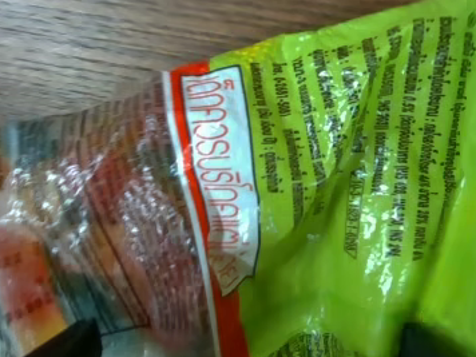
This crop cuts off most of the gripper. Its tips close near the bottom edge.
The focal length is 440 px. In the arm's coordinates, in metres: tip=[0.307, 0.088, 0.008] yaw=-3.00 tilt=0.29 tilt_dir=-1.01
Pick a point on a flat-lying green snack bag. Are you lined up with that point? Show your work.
Flat-lying green snack bag: at (387, 185)
Where the gripper would land: (249, 336)
Offset right in the image ≈ 0.029 m
Offset up in the image ≈ 0.035 m
Image right, in the arm's axes = (cos(yaw), sin(yaw)) = (cos(-3.00), sin(-3.00)) = (-0.990, -0.141)
Image up, in the arm's axes = (-sin(yaw), cos(yaw)) = (0.141, -0.990)
Move = offset right * image right + offset up * image up = 0.029 * (-0.990, -0.141) + 0.035 * (0.141, -0.990) = (-0.024, -0.039) m
New position = tip + move = (0.307, 0.088) + (-0.024, -0.039) = (0.283, 0.049) m
Distance to move = sqrt((-0.024)^2 + (-0.039)^2) = 0.046 m
Lined up (within 0.02 m)? 0.046 >= 0.02, so no
